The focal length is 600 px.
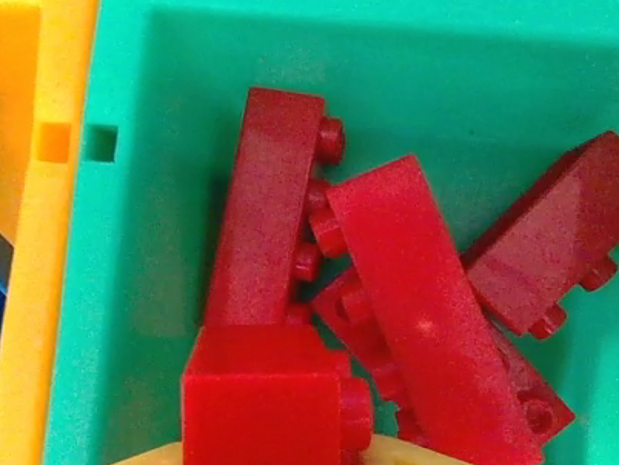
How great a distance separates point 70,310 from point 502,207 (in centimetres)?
11.3

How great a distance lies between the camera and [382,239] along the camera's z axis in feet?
0.393

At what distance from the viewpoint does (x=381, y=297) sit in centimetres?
11.9

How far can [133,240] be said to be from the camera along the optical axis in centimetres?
10.7

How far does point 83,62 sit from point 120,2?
0.041ft

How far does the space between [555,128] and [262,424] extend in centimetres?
10.8

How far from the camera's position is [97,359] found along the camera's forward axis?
0.101 meters

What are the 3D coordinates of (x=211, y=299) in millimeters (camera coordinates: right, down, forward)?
(-22, 15, 136)

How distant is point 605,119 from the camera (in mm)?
131

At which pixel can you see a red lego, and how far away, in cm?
[268,424], 7.3 cm

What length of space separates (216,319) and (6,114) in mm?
107

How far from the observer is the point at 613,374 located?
5.24 inches

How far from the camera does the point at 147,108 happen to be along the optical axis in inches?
4.28

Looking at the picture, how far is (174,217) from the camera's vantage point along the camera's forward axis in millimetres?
125

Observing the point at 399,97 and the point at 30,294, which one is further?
the point at 399,97

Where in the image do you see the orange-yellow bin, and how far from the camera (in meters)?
[66,54], 0.106 meters

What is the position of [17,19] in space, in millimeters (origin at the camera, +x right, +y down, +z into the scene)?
(-57, -42, 115)

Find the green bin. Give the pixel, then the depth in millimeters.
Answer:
(425, 8), 98 millimeters
